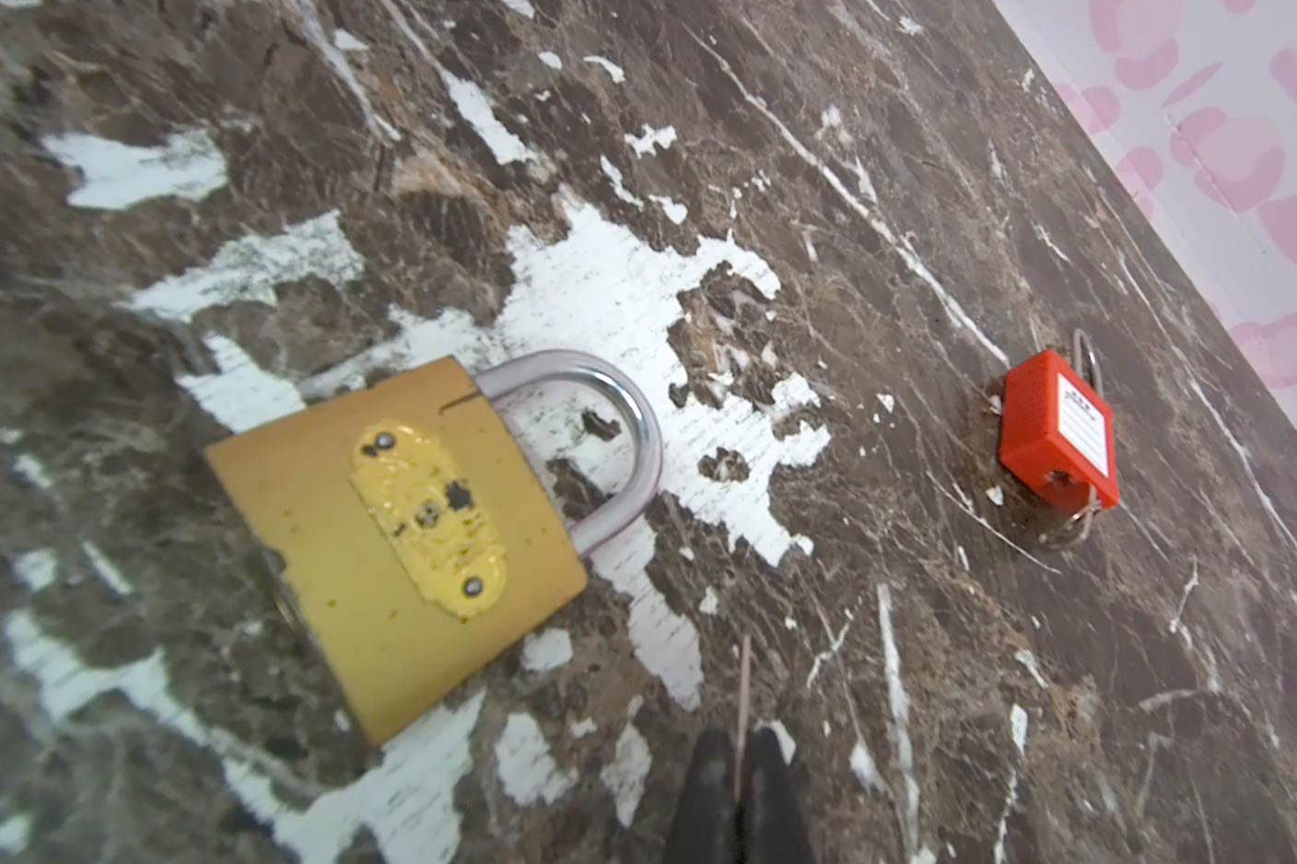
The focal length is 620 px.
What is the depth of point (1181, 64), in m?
0.427
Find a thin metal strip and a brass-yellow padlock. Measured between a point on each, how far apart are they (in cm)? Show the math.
Thin metal strip: pixel (745, 707), depth ≈ 12.9 cm
Brass-yellow padlock: pixel (388, 546), depth ≈ 9.3 cm
Offset in the image plane ≈ 6.7 cm
Depth offset = 12.9 - 9.3 = 3.6 cm
Distance = sqrt(offset in the image plane^2 + depth offset^2) = sqrt(6.7^2 + 3.6^2) = 7.6 cm
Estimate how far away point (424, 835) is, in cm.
9.6
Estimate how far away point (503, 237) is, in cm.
14.5
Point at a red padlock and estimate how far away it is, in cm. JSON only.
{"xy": [1057, 440], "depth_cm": 20.8}
